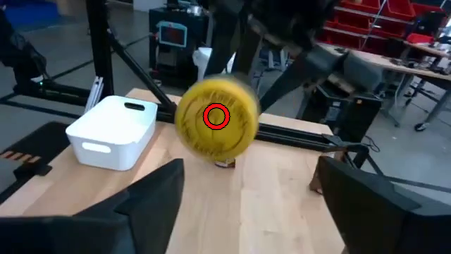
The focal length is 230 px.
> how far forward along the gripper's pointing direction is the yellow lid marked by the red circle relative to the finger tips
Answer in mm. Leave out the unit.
32
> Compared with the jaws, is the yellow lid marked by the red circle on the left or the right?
left
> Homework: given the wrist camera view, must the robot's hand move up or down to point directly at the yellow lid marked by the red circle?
up
